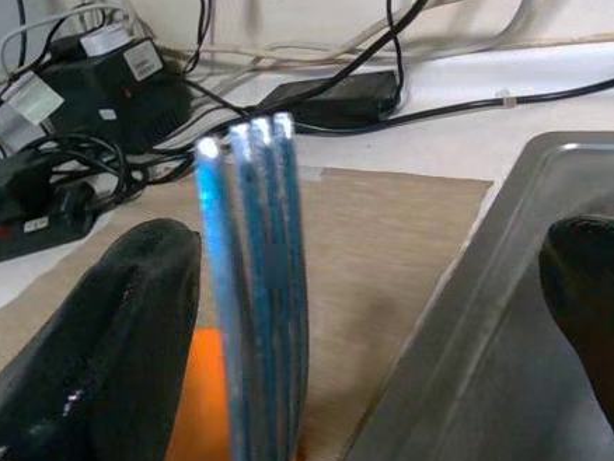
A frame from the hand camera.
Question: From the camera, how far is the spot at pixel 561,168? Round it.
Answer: 37 cm

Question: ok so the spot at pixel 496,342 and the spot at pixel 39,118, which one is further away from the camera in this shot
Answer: the spot at pixel 39,118

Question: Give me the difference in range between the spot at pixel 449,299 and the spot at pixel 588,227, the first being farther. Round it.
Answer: 22 cm

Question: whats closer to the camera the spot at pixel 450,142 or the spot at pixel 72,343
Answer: the spot at pixel 72,343

